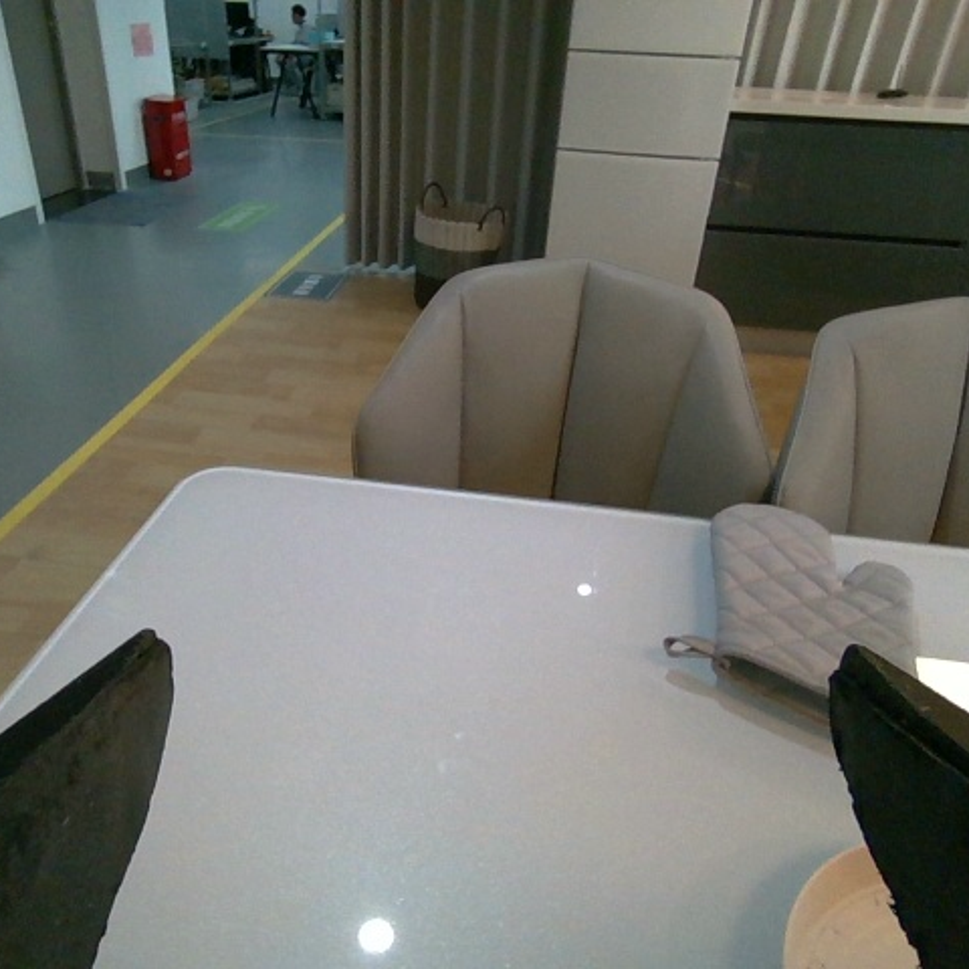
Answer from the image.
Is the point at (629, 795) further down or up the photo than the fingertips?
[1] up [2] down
2

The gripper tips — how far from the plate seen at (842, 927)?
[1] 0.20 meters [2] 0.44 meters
2

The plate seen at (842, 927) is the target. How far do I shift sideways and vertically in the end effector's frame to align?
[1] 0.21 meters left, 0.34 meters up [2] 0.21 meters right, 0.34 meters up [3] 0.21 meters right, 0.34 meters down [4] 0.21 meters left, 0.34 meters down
3

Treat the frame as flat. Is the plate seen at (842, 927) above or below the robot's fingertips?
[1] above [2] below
2

